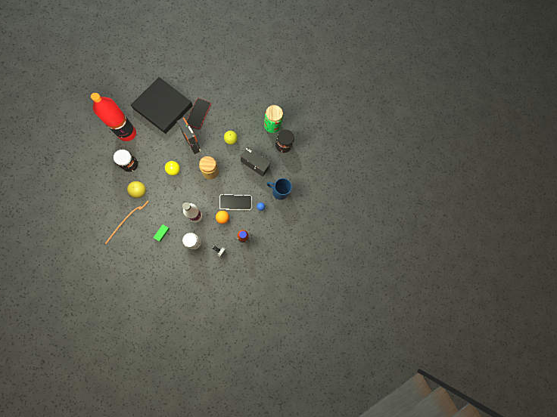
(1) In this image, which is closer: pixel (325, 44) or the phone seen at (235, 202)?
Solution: the phone seen at (235, 202)
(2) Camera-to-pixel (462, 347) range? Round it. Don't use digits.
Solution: one hundred forty-four centimetres
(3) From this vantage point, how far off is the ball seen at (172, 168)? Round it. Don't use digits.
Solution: one hundred forty centimetres
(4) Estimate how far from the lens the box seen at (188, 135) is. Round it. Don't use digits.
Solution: one hundred thirty-two centimetres
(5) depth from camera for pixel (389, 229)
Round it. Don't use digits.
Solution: one hundred fifty-two centimetres
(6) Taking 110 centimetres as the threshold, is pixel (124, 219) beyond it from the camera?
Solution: yes
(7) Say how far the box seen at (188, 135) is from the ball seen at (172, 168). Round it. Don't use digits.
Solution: eighteen centimetres
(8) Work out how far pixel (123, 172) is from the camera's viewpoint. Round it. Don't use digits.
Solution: one hundred forty-four centimetres
